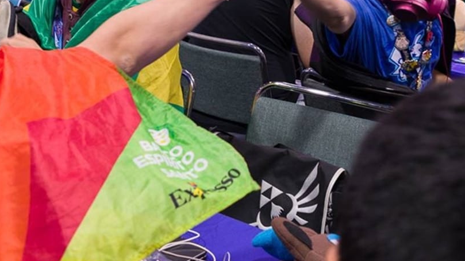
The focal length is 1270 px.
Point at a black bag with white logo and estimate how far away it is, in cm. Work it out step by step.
Location: (287, 186)
Edge pixels: (218, 135), (331, 202)
Apparent size = √((331 − 218)² + (202 − 135)²) = 131 px
Real size ≈ 25.8 cm
Distance from the camera = focal length × real size ÷ apparent size = 1270 × 25.8 ÷ 131 = 250.1 cm
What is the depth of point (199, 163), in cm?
172.4
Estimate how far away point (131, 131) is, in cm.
172.2
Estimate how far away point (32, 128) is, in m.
1.66
